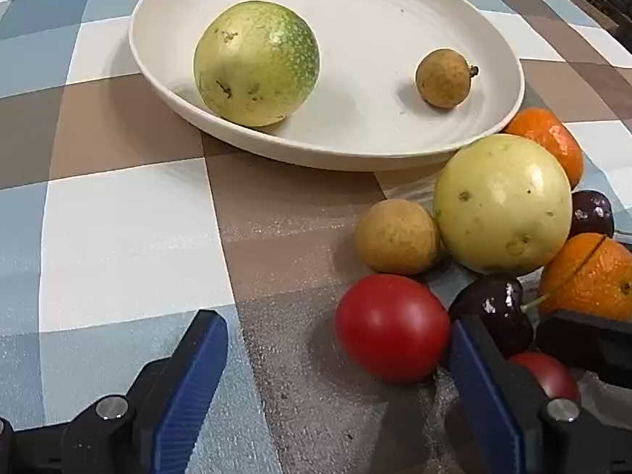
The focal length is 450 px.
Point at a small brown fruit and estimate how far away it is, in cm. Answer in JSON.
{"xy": [446, 76], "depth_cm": 19.9}
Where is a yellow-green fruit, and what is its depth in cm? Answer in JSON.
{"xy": [502, 203], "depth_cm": 12.9}
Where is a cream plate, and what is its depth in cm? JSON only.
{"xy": [377, 17], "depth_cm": 26.4}
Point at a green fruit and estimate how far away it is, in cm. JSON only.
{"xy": [257, 59], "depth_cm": 15.1}
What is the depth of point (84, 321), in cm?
12.2
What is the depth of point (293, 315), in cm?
13.9
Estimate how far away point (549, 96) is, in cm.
25.6
